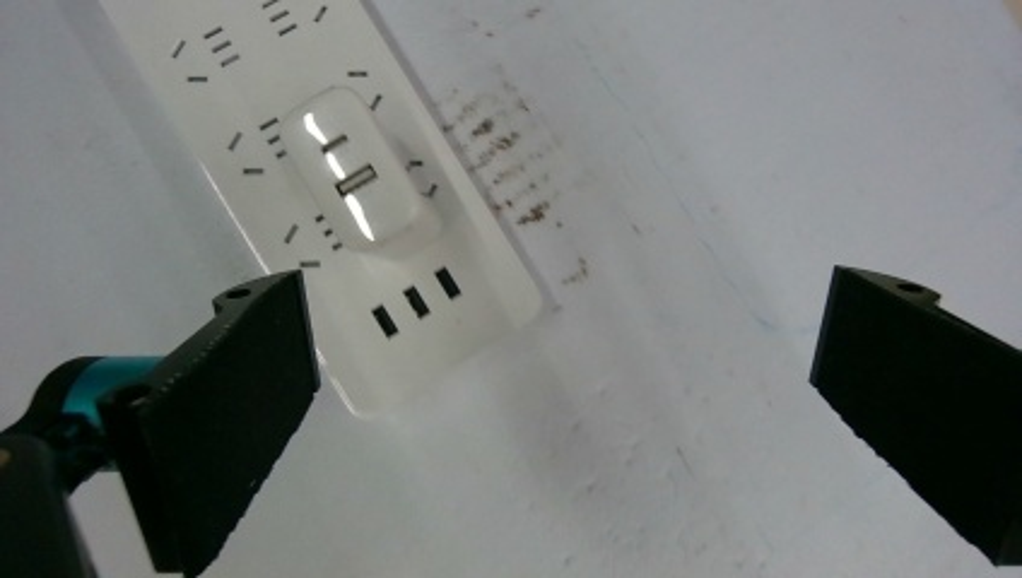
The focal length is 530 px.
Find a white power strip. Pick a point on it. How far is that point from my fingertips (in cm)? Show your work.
Where the fingertips would meet: at (551, 319), depth ≈ 11.2 cm
White power strip: at (278, 78), depth ≈ 20.2 cm
Forward = object depth - fingertip depth = 20.2 - 11.2 = 9.0 cm
Right of the fingertips ≈ -9.9 cm
Down from the fingertips ≈ -8.8 cm
Straight-line distance = √(forward² + right² + down²) = √(9.0² + (-9.9)² + (-8.8)²) = 16.0 cm
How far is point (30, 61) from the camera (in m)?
0.221
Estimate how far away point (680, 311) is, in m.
0.239
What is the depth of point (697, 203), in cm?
24.3
